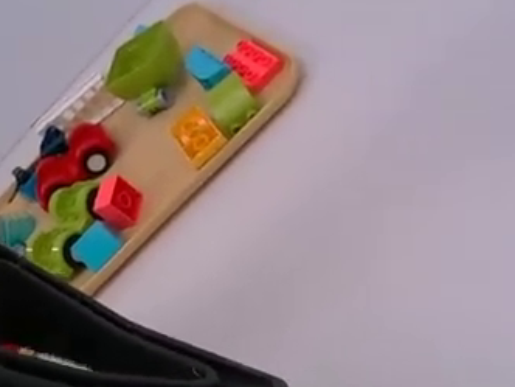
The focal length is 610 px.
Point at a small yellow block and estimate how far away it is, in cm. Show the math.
Location: (197, 135)
Opposite edges: (182, 148), (213, 122)
Apparent size = √((213 - 182)² + (148 - 122)²) = 40 px
Real size ≈ 3.1 cm
Distance = focal length × real size / apparent size = 610 × 3.1 / 40 = 47.3 cm
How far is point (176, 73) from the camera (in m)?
0.572
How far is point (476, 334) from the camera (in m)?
0.278
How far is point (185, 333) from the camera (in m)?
0.404
